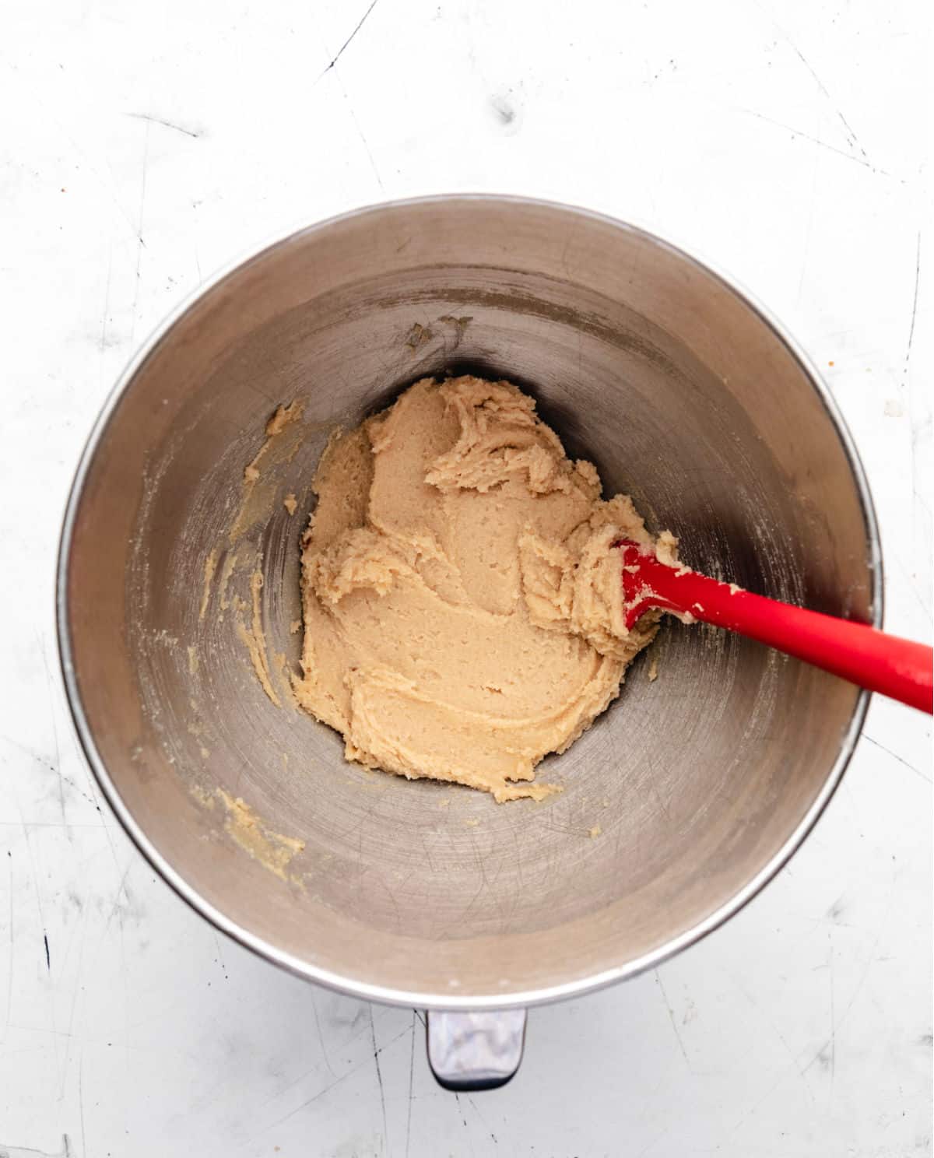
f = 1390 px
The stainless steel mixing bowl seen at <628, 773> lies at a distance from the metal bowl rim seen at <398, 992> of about 4.2in.
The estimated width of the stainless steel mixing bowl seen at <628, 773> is 9.1in.
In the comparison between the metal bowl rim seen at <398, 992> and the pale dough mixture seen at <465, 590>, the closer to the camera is the metal bowl rim.
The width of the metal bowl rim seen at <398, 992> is 8.2in.
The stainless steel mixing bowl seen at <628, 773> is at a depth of 16.5in.
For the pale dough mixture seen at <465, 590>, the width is 4.6in.
